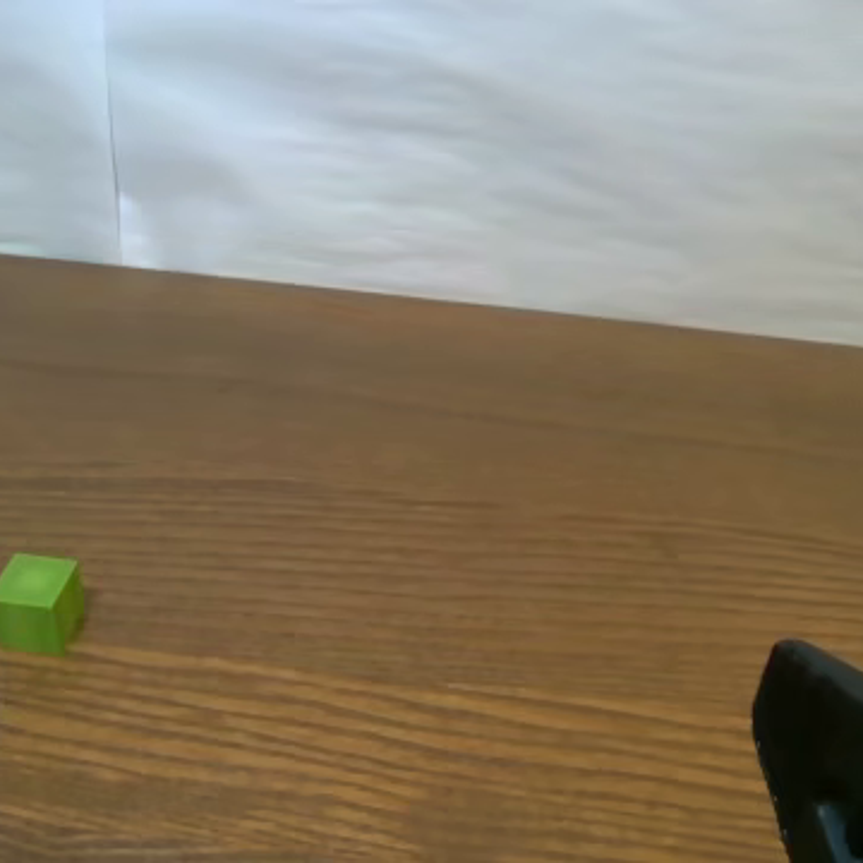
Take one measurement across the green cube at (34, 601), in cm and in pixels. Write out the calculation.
Physical size ≈ 3.6 cm
Edges: (34, 557), (34, 650)
Apparent size = 650 - 557 = 93 px
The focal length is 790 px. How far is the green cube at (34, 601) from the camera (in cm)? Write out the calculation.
Distance from the camera = focal length × physical size / apparent size = 790 × 3.6 / 93 = 30.6 cm
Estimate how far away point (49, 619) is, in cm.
29.5
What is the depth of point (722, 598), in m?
0.36
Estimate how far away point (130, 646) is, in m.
0.31
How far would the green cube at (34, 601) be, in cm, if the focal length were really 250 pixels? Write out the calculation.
Distance from the camera = focal length × physical size / apparent size = 250 × 3.6 / 93 = 9.7 cm
